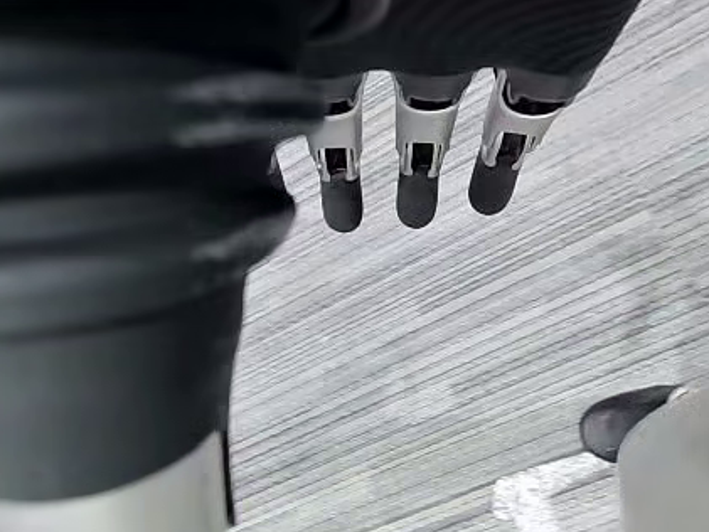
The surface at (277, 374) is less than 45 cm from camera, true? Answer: No.
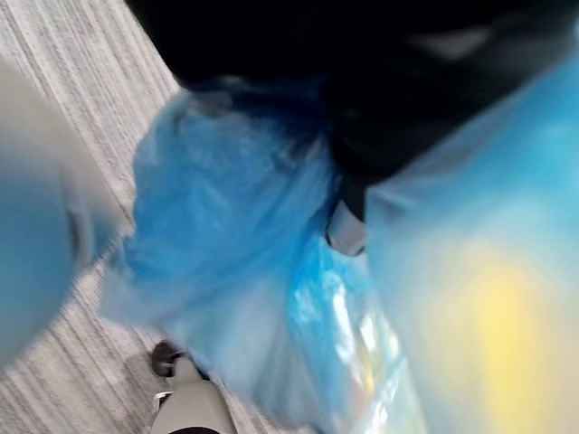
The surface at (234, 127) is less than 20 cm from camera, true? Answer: Yes.
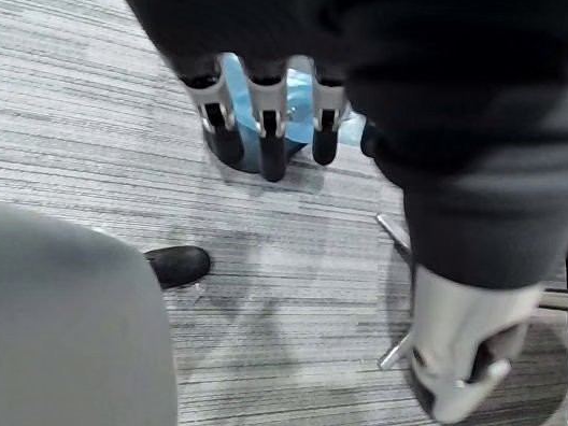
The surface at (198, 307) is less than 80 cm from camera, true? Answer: Yes.
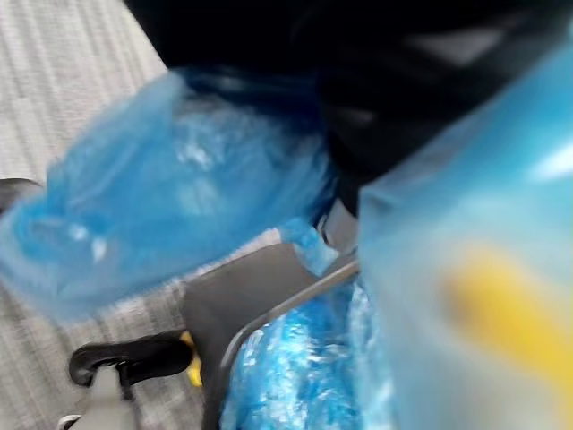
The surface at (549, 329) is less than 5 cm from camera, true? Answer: No.
